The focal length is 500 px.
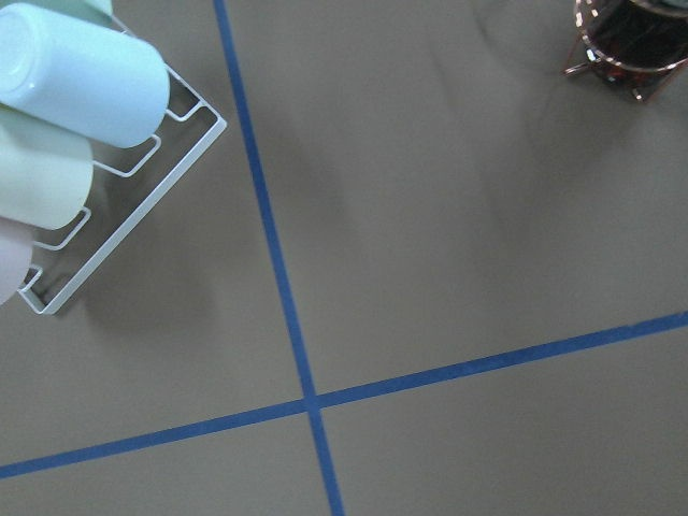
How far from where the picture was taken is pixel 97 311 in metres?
0.42

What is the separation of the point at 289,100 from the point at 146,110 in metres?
0.13

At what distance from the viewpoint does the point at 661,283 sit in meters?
0.35

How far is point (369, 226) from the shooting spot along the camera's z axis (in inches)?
15.37

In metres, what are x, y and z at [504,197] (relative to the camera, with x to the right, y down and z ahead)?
(0.121, -0.047, 0.374)

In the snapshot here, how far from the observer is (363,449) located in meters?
0.37

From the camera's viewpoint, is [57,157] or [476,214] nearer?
[57,157]

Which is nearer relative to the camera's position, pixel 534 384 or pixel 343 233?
pixel 534 384

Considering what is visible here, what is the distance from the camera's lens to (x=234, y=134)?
0.42 meters

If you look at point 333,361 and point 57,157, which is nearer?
point 57,157

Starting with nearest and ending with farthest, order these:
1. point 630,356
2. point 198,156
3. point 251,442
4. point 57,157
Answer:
point 57,157 < point 630,356 < point 251,442 < point 198,156

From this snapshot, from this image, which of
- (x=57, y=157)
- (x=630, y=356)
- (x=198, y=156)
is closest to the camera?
(x=57, y=157)

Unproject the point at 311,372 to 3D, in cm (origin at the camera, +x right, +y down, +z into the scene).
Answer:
(-2.5, 8.7, 38.4)

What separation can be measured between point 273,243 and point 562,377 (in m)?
0.24

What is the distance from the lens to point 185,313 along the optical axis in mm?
409

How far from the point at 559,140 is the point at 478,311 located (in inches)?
5.57

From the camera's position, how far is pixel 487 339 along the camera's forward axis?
1.194ft

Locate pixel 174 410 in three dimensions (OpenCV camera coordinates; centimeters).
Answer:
(-13.6, 12.0, 40.0)

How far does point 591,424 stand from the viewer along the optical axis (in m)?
0.34

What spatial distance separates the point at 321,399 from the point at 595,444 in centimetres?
19.4

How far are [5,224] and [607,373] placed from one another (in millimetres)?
420

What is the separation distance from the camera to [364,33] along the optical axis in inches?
16.21

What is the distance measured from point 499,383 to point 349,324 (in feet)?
0.38
